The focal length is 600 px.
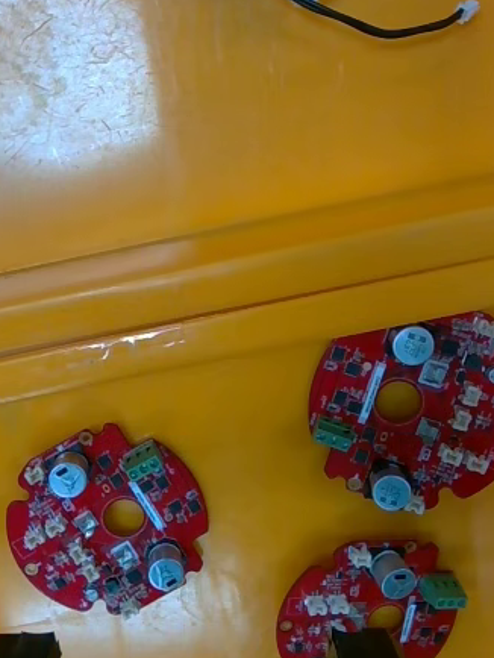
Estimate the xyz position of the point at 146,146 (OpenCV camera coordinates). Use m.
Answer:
(-0.040, -0.072, 0.238)

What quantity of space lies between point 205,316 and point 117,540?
0.453 feet

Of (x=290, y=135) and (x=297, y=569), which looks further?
(x=297, y=569)

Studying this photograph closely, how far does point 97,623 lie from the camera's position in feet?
0.950

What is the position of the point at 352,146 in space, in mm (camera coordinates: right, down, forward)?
(41, -71, 243)

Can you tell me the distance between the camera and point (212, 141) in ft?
0.785

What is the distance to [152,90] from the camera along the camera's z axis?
0.767 feet

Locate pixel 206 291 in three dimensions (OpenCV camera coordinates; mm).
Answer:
(-13, -11, 189)

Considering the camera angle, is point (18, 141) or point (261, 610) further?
point (261, 610)

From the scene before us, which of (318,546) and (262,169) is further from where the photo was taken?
(318,546)

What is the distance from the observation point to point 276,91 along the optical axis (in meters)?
0.236

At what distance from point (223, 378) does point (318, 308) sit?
0.273ft

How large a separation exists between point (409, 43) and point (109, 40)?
0.113m

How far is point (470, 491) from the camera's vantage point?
26.4 centimetres

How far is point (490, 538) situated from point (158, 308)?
20.4cm

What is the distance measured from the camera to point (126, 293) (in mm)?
188

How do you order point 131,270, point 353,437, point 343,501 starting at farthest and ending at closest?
point 343,501 > point 353,437 > point 131,270

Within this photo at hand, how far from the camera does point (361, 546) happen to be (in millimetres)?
272

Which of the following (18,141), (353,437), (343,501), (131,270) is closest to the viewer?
(131,270)

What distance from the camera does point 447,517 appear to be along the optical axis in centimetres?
28.2

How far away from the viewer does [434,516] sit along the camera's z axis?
0.926 ft

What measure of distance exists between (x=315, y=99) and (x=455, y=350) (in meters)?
0.115

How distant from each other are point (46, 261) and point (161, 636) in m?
0.196
